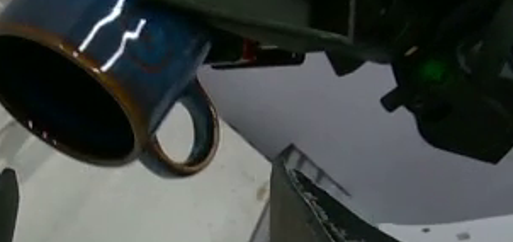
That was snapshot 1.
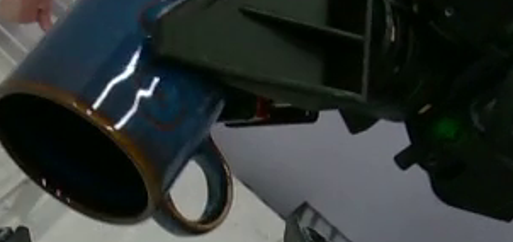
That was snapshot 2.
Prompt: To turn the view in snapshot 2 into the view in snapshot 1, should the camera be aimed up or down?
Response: Down

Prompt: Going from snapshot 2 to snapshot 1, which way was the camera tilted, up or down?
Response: Down

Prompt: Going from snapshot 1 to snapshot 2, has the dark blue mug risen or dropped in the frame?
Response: Dropped

